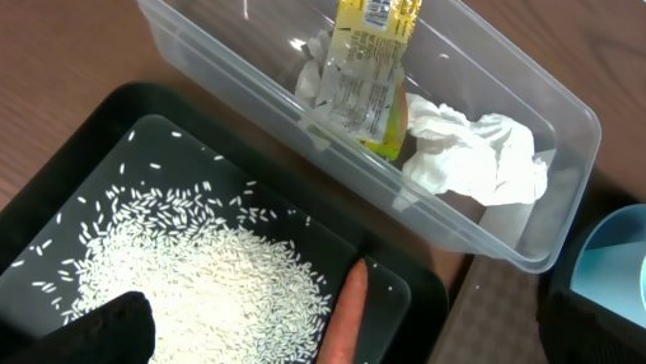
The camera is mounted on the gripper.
(1) offset fingertips→the yellow-green wrapper at x=371, y=51, gripper frame, all three axes
Reply in plain English.
Solution: From the current fingertip position, the yellow-green wrapper at x=371, y=51 is reached by moving 1.9 centimeters right, 2.0 centimeters up and 20.8 centimeters forward.
(2) How much approach distance remains between the fingertips and the black tray at x=48, y=191? Reply in plain English.
Solution: Ignoring sideways offset, the black tray at x=48, y=191 is ahead of the fingertips along the approach axis by 15.0 centimeters.
(3) Before grasping the black tray at x=48, y=191, should you move the gripper right?
Solution: no
(4) Relative to the gripper, how far over to the left or right is the white tissue at x=481, y=159? Reply in plain English.
Solution: The lateral shift required before the jaws line up with the white tissue at x=481, y=159 is 10.2 centimeters right.
